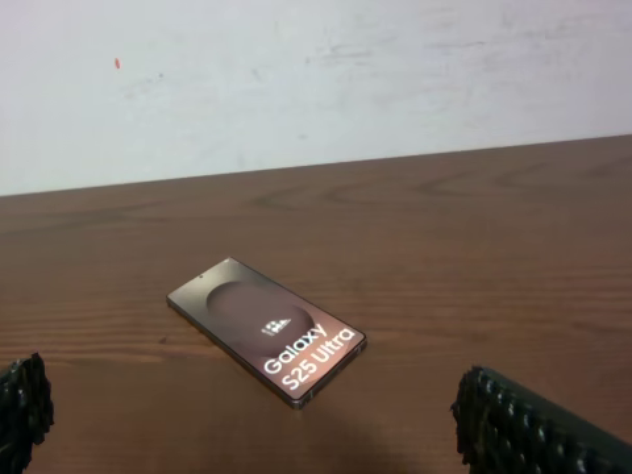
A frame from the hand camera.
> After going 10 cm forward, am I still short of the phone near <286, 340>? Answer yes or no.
Yes
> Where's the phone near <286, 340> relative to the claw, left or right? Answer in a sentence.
To reach the phone near <286, 340>, the hand has to go right.
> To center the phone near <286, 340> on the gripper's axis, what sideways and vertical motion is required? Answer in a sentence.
The sideways and vertical offset from the gripper's axis to the phone near <286, 340> is 2.5 cm to the right and 13.5 cm down.
